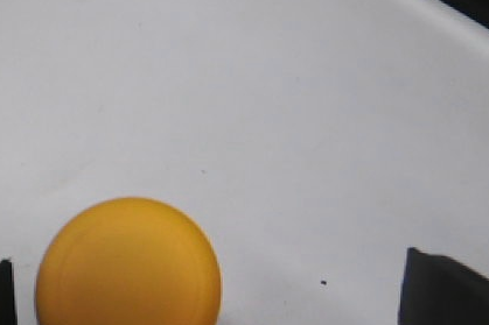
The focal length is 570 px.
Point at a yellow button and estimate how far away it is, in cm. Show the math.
Location: (128, 281)
Endpoints: (36, 292), (219, 292)
Span in the image = 219 - 36 = 183 px
True span: about 3.7 cm
Depth = focal length * true span / span in the image = 570 * 3.7 / 183 = 11.5 cm
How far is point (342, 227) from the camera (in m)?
0.208
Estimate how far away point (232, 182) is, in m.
0.209
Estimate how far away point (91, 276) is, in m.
0.117
